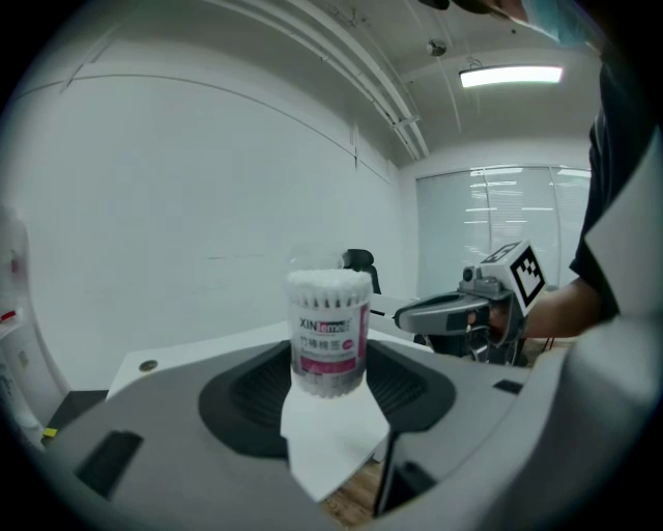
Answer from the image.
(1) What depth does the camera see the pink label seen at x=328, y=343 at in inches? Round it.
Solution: 3 in.
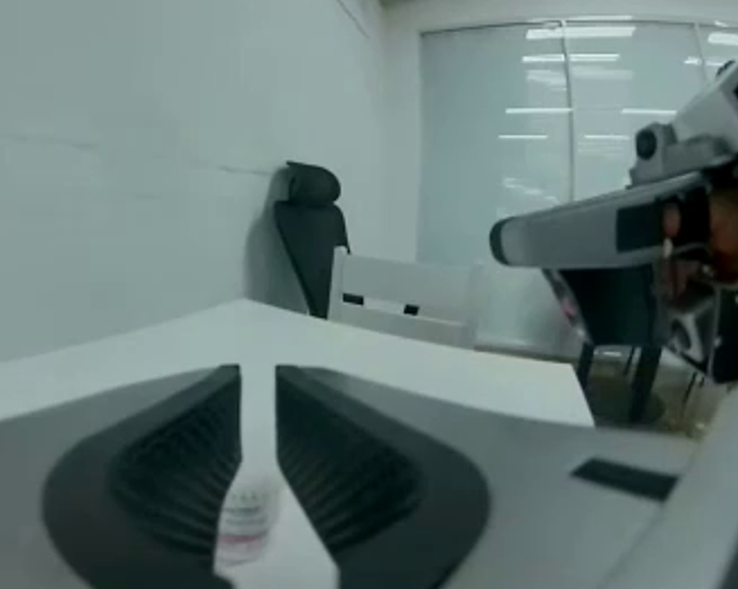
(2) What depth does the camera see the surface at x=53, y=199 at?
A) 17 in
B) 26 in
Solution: A) 17 in
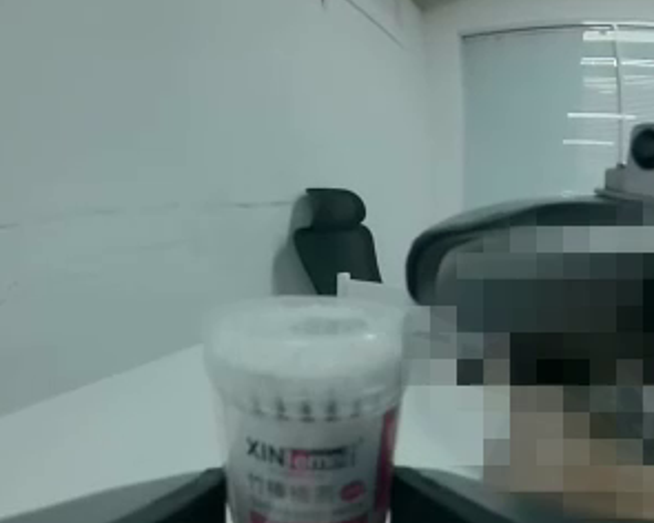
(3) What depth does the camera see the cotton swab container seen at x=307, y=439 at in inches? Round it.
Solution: 3 in.
